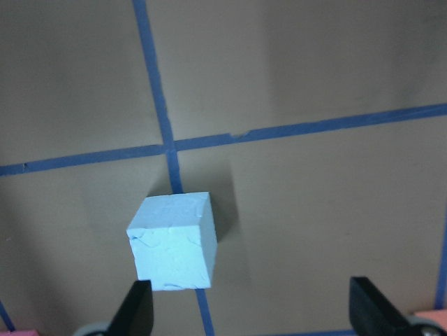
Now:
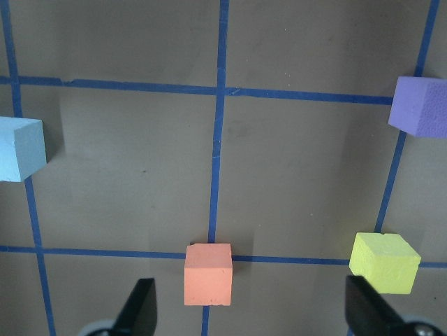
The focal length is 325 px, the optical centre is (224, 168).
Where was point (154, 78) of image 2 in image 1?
[364, 108]
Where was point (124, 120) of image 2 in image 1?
[320, 173]
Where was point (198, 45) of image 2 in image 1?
[433, 47]
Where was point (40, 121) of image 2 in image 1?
[207, 194]
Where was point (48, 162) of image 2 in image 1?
[219, 241]
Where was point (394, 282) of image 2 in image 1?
out of view
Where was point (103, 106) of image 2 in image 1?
[289, 160]
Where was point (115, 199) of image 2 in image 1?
[307, 275]
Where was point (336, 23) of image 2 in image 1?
out of view
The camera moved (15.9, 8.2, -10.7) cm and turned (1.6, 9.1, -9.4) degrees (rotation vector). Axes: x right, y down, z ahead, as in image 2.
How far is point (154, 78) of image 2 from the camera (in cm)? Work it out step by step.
In image 1: (364, 108)
Lens distortion: small
With the camera's turn undone = (364, 108) rotated by (-1.6, -9.1, 9.4) degrees = (313, 138)
Disparity in x = 313 - 154 = 159 px
Pixels from centre = 313 - 224 = 89 px
Depth = (focal length * move right - pixels from centre * move ahead) / disparity = (325 * 15.9 - 89 * (-10.7)) / 159 = (5167.5 - (-952.3)) / 159 = 6119.8 / 159 = 38.5 cm
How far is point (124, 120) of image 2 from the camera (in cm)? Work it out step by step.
In image 1: (320, 173)
Lens distortion: small
With the camera's turn undone = (320, 173) rotated by (-1.6, -9.1, 9.4) degrees = (264, 193)
Disparity in x = 264 - 124 = 140 px
Pixels from centre = 264 - 224 = 40 px
Depth = (focal length * move right - pixels from centre * move ahead) / disparity = (325 * 15.9 - 40 * (-10.7)) / 140 = (5167.5 - (-428)) / 140 = 5595.5 / 140 = 40.0 cm
